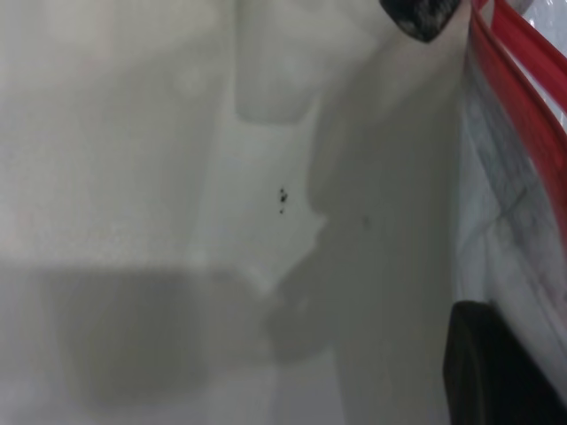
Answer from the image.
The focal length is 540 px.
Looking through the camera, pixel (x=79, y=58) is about 6.5 inches away.
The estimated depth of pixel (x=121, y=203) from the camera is 6.4 inches.
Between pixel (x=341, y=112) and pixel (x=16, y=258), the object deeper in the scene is pixel (x=341, y=112).
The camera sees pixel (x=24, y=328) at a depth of 5.9 inches.
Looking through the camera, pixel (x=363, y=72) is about 7.9 inches away.
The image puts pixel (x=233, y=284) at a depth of 6.8 inches.
